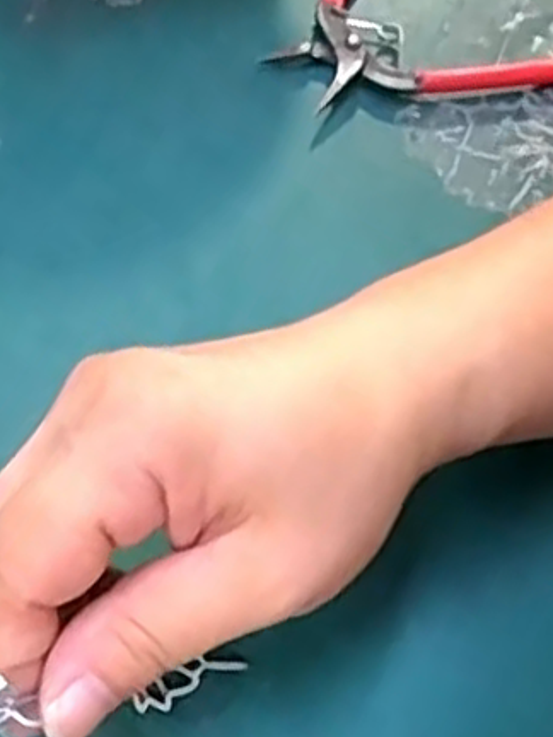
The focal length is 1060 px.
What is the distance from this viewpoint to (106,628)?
213 millimetres

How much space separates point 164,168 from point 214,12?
78 mm

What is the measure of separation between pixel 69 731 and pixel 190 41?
263mm

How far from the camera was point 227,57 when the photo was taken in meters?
0.385

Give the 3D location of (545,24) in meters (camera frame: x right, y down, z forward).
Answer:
(0.100, -0.129, 0.394)

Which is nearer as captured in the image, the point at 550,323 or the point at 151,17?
the point at 550,323

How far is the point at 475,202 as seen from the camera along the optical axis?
13.98 inches

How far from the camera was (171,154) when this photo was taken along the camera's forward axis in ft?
1.194

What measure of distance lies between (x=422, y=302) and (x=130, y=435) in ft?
0.267

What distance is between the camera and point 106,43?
1.282ft

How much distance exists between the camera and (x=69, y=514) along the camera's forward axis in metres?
0.202

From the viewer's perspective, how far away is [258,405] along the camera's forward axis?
0.210 metres

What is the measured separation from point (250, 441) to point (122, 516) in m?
0.028

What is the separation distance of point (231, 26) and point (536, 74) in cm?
11.3

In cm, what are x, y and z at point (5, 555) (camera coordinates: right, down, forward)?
(-5.2, 3.6, 20.3)

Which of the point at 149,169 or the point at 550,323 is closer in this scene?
the point at 550,323

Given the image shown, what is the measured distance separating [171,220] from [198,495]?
0.162 m

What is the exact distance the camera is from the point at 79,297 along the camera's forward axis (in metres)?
0.337

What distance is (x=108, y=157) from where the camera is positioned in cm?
36.1

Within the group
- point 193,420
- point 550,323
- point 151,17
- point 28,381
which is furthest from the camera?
point 151,17

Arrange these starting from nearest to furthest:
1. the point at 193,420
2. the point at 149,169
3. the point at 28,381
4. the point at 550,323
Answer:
the point at 193,420, the point at 550,323, the point at 28,381, the point at 149,169

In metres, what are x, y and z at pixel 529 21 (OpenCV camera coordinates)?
(0.094, -0.130, 0.394)
